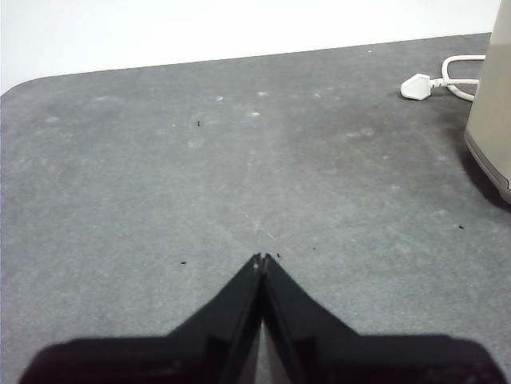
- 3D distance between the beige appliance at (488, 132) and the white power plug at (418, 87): 8 inches
